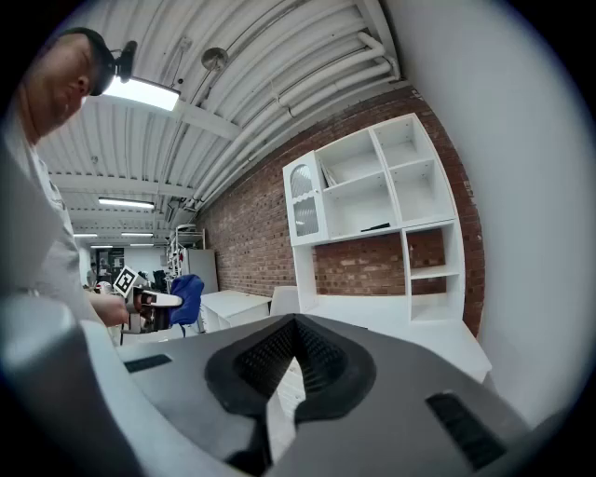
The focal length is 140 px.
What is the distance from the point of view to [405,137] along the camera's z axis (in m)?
0.69

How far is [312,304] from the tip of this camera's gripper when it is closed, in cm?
108.4

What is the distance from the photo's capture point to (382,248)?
3.070 feet

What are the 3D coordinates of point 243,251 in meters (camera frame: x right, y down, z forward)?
(-0.774, 0.114, 1.916)

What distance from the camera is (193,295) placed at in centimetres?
28.6

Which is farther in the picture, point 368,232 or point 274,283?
point 274,283

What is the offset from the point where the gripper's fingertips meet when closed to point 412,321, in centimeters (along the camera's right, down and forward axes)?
(60.4, 36.0, 44.9)

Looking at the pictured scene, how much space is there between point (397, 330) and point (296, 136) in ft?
6.44

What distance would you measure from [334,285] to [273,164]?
156.2cm

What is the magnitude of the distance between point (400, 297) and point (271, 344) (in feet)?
3.39

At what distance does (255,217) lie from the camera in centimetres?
177.2

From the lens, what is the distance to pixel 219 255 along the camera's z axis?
2391mm

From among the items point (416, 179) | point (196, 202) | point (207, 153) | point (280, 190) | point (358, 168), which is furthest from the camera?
point (196, 202)

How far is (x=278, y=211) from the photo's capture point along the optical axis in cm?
153.0

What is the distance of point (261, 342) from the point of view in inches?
2.66

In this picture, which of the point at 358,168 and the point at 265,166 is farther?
the point at 265,166

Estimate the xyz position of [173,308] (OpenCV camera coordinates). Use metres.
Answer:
(-0.286, 0.152, 0.242)

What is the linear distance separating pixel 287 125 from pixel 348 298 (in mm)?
1806

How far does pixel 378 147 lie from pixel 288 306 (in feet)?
4.70

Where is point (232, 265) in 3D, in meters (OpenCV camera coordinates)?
(-1.044, 0.350, 2.100)

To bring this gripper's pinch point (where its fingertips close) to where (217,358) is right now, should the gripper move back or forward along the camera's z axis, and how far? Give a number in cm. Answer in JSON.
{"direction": "back", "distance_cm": 5.9}

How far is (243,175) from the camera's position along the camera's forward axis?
78.89 inches

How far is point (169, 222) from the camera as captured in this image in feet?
10.81

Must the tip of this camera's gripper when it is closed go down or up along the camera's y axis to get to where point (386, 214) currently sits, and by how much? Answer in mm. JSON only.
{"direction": "up", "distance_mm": 245}

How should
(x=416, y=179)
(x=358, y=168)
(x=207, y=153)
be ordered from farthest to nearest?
(x=207, y=153)
(x=358, y=168)
(x=416, y=179)

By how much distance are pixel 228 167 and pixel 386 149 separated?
1.95m
